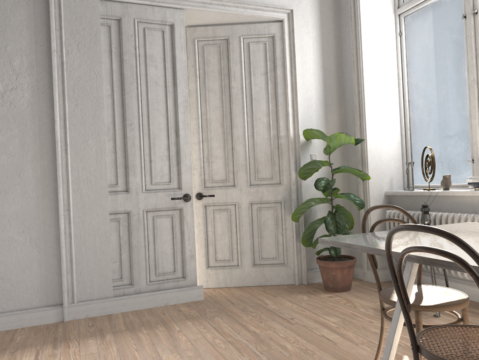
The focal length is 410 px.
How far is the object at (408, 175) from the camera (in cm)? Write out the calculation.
Edges: (410, 161), (409, 189)
Real size ≈ 28.8 cm
Size in pixels = √((410 − 409)² + (189 − 161)²) = 28 px
Depth = focal length × real size ÷ size in pixels = 410 × 28.8 ÷ 28 = 421.7 cm
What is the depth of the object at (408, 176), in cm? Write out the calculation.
Edges: (410, 161), (410, 189)
Real size ≈ 27.8 cm
Size in pixels = 189 − 161 = 28 px
Depth = focal length × real size ÷ size in pixels = 410 × 27.8 ÷ 28 = 407.1 cm
